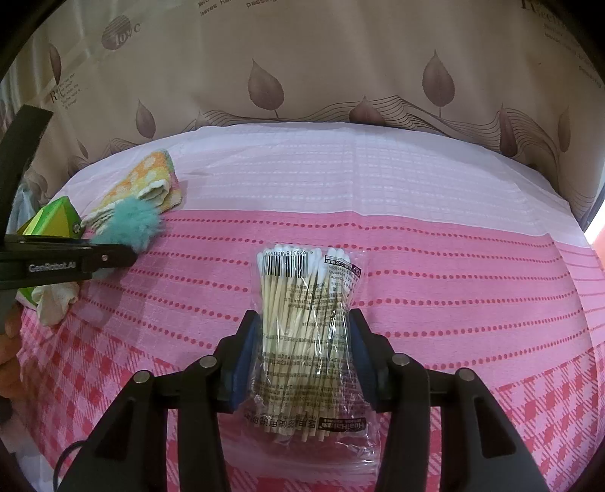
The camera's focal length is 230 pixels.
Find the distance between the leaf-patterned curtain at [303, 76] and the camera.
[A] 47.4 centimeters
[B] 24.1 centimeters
[B] 24.1 centimeters
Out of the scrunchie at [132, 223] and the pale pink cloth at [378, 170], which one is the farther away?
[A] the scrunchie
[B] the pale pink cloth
[B] the pale pink cloth
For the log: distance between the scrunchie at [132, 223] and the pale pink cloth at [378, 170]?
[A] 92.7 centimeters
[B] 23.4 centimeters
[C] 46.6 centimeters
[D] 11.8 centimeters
[B] 23.4 centimeters
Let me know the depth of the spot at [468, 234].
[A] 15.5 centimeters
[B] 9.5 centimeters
[A] 15.5 centimeters
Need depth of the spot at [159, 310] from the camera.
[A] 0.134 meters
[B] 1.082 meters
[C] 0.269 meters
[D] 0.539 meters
[A] 0.134 meters
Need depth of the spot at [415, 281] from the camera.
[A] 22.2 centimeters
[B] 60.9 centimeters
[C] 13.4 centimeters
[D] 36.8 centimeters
[C] 13.4 centimeters
